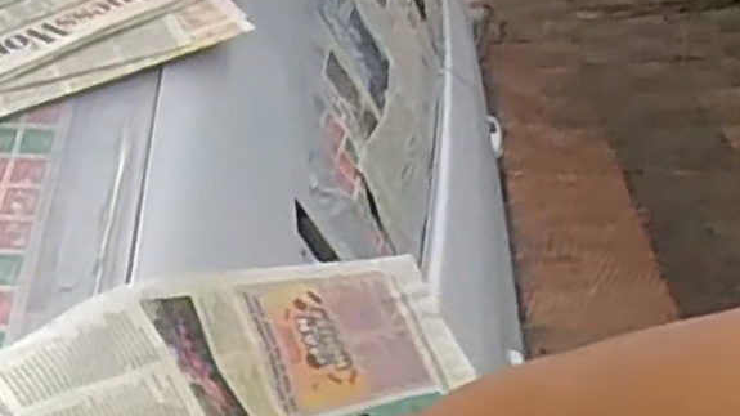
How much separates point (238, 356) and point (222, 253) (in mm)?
117

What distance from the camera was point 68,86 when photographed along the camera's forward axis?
2.358ft

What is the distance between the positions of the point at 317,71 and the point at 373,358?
1.080 feet

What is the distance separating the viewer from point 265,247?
0.769m

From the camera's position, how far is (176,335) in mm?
606

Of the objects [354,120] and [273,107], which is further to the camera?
[354,120]

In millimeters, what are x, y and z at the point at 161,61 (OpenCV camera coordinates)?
(-159, -112, 752)

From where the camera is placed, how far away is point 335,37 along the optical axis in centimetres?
106.0

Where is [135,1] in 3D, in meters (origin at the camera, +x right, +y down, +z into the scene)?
(-0.194, -0.170, 0.809)

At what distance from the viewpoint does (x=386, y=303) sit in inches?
30.23

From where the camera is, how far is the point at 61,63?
73.9cm

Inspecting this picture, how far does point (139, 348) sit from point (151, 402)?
0.125ft

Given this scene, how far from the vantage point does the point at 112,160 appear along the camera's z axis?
0.694 meters

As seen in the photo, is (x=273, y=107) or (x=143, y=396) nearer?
(x=143, y=396)

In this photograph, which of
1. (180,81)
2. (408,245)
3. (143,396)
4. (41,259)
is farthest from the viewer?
(408,245)

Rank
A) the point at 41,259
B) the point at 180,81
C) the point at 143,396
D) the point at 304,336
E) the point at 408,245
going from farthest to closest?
the point at 408,245
the point at 180,81
the point at 304,336
the point at 41,259
the point at 143,396

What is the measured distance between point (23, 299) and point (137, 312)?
7.1 centimetres

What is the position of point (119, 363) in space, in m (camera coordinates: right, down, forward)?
(-0.144, 0.090, 0.572)

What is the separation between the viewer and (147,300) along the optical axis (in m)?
0.608

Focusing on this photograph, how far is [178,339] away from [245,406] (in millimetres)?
57

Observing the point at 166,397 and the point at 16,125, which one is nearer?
the point at 166,397

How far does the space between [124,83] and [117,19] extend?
0.265 feet

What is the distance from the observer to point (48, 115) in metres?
0.701
